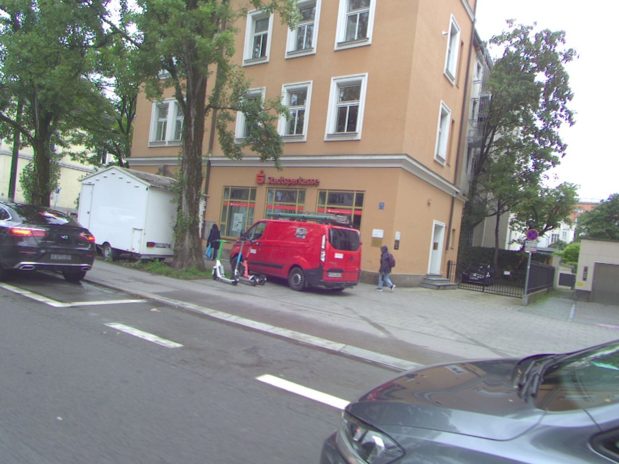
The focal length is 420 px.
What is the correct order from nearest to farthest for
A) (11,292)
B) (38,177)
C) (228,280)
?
(11,292) → (228,280) → (38,177)

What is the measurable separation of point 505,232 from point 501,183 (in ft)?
37.5

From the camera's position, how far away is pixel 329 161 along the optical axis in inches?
703

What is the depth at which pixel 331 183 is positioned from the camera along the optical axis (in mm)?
17781

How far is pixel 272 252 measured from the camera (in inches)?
508

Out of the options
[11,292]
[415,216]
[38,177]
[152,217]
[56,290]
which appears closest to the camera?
[11,292]

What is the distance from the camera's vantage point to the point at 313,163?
18308 mm

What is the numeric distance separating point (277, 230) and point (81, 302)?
636cm

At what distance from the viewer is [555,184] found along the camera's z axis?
92.6 feet

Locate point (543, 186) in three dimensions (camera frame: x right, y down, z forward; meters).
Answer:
(19.19, -3.63, 34.43)

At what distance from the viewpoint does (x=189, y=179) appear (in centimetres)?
1319

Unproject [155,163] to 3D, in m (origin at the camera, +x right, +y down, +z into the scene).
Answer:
(-8.81, -3.75, 24.27)

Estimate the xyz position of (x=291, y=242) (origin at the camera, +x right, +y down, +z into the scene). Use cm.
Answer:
(-52, 30, 1237)

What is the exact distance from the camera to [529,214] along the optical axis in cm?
3086

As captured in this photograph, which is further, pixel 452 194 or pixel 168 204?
pixel 452 194

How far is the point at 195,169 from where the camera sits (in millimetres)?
13262

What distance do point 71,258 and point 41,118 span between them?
508 inches

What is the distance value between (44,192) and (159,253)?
888 centimetres

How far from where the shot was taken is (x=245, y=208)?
2146 centimetres

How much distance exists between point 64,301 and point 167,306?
68.8 inches

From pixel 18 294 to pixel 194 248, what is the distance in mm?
5918

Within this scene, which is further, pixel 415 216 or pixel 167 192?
pixel 415 216

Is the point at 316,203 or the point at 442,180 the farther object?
the point at 442,180
